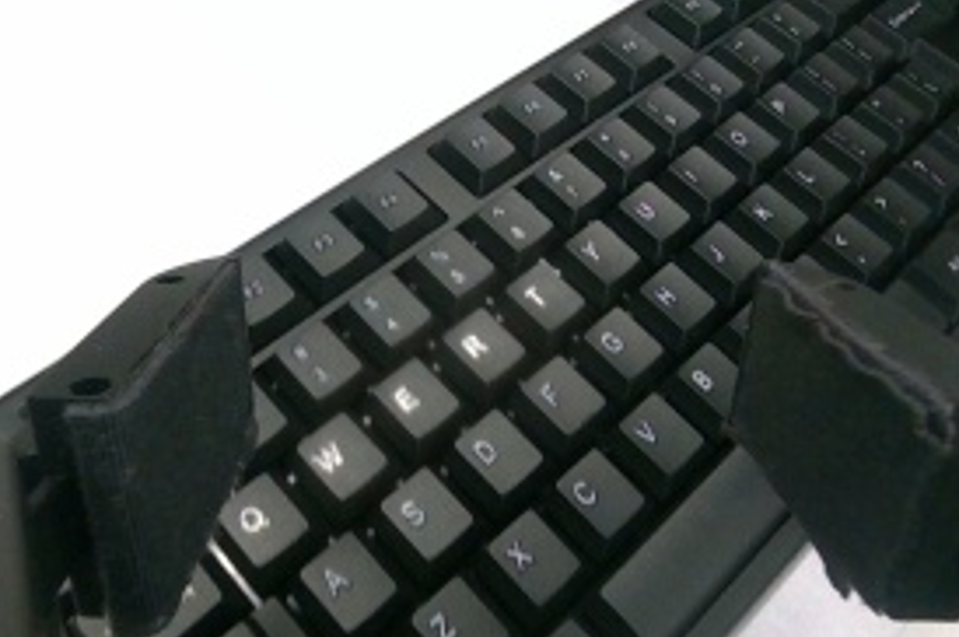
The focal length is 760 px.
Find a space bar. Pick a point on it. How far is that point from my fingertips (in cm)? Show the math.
Where the fingertips would meet: pixel (478, 348), depth ≈ 10.8 cm
Space bar: pixel (663, 586), depth ≈ 14.2 cm
Ahead = object depth − fingertip depth = 14.2 − 10.8 = 3.4 cm
Right of the fingertips ≈ 3.6 cm
Down from the fingertips ≈ 4.3 cm
Distance = √(ahead² + right² + down²) = √(3.4² + 3.6² + 4.3²) = 6.6 cm
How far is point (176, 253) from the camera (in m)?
0.187
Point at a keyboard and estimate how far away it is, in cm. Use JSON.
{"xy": [509, 533], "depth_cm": 14.2}
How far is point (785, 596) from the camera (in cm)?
16.1
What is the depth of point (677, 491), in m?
0.154
